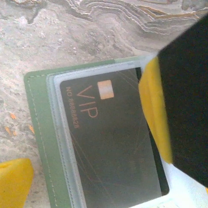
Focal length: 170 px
**Question:** Judging from the image, how far is the card holder at (39,130) from point (46,153)?
**Answer:** 1.5 cm.

**Question:** Please report the distance between the lens and the black credit card at (112,143).
**Answer:** 10.4 cm.

**Question:** How much is the distance from the black credit card at (112,143) to point (82,179)?
**Answer:** 2.8 cm.

